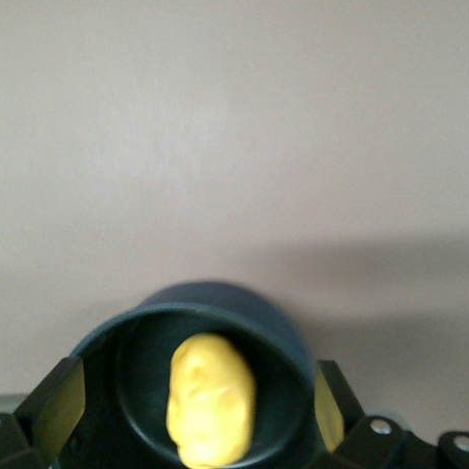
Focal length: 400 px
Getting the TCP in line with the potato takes 1 millimeter to the right and 58 millimeters down.
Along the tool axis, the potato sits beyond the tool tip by 73 millimeters.
